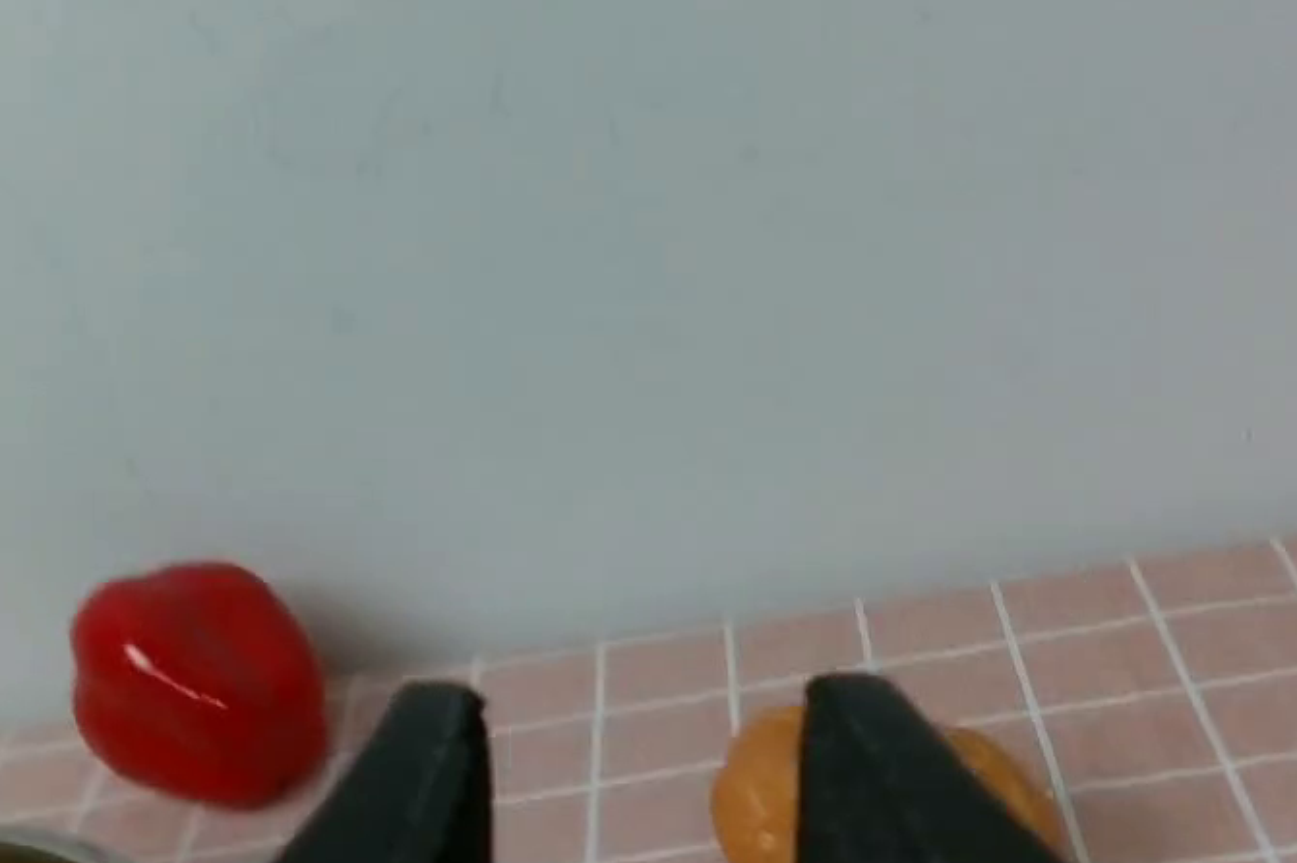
The red pepper appears at a camera distance of 55.0 cm.
The real width of the red pepper is roughly 7.9 cm.
